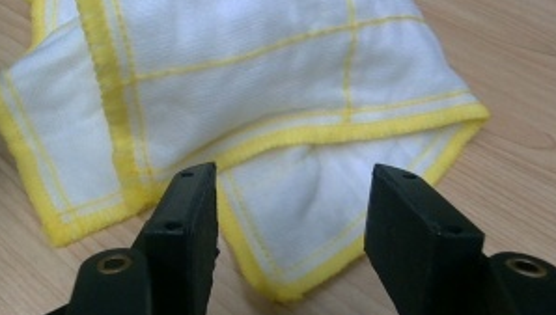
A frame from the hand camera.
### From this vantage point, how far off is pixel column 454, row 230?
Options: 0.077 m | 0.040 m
0.077 m

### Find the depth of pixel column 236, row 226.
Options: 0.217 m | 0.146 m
0.146 m

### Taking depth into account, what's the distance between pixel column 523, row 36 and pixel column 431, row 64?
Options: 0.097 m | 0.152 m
0.097 m

